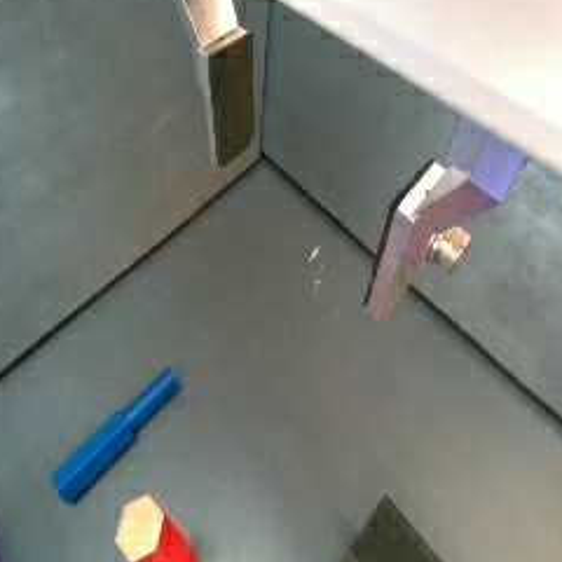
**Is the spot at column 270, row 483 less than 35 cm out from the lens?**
yes

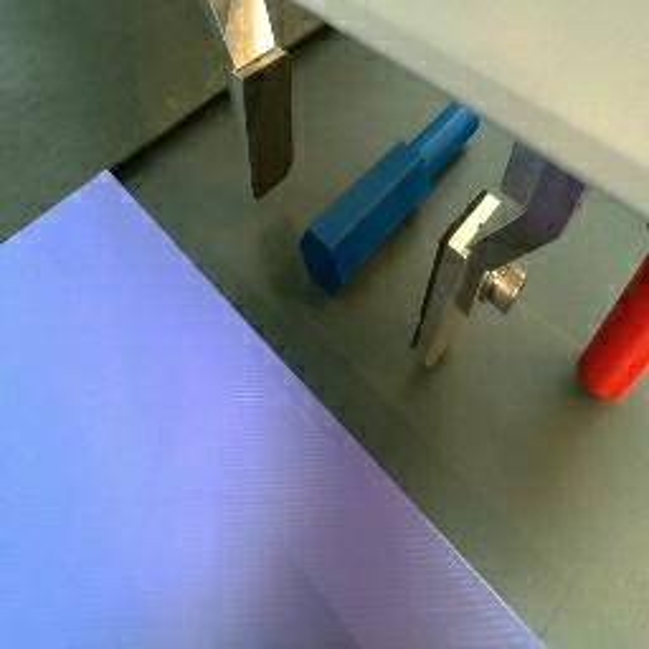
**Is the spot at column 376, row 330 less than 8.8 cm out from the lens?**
no

